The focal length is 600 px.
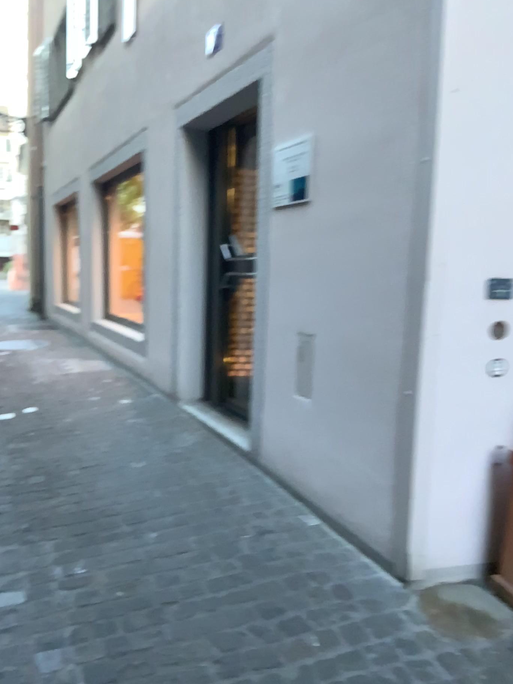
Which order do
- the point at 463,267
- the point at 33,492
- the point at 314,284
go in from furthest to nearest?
1. the point at 33,492
2. the point at 314,284
3. the point at 463,267

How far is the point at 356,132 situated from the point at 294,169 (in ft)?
1.61

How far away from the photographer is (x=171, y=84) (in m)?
4.60

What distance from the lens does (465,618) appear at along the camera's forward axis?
2.06 m

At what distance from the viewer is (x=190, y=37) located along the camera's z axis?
4.25 metres

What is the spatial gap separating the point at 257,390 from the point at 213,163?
188 centimetres

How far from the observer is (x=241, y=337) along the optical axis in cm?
435

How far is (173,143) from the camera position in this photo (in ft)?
15.1

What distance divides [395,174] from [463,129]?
289 mm

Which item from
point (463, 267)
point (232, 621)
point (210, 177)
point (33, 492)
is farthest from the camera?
point (210, 177)

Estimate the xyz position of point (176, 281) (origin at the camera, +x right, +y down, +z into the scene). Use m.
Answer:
(-0.61, -0.46, 4.64)

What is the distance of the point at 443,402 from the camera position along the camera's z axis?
2.18 meters

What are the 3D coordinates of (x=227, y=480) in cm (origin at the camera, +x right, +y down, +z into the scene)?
(-15, 73, 318)

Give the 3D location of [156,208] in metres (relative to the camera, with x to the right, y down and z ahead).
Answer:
(-0.81, -1.08, 4.90)

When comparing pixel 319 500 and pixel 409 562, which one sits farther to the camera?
pixel 319 500

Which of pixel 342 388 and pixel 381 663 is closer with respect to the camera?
pixel 381 663

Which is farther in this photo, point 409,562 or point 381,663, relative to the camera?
point 409,562

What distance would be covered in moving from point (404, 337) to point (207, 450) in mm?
1774

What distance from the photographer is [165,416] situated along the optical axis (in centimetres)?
436

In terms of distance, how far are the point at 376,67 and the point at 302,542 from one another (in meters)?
1.94

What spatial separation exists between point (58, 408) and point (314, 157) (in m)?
2.81

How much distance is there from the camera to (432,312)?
2113mm

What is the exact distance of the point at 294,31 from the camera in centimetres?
291
